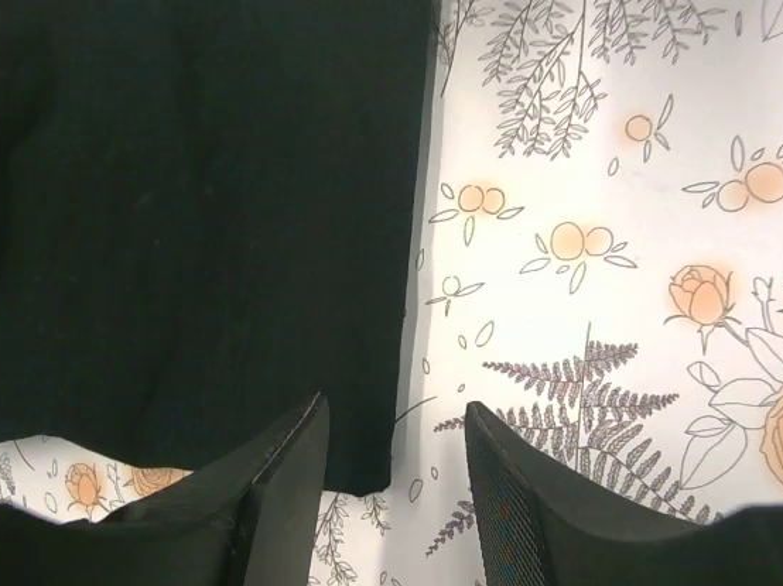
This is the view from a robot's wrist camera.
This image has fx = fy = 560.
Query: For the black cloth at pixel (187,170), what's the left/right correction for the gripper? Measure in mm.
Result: 84 mm to the left
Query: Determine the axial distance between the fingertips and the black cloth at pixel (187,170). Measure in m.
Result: around 0.113 m
